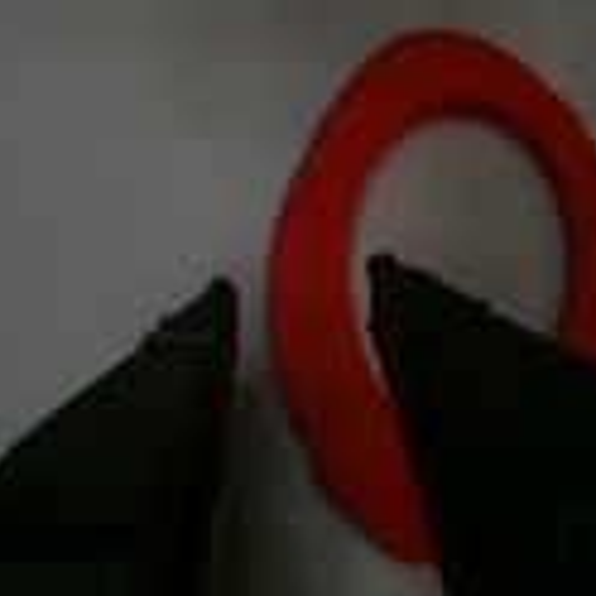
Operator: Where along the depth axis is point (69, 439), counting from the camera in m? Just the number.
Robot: 0.090
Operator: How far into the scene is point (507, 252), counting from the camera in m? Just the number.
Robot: 0.170
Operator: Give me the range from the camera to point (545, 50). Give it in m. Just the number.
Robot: 0.180
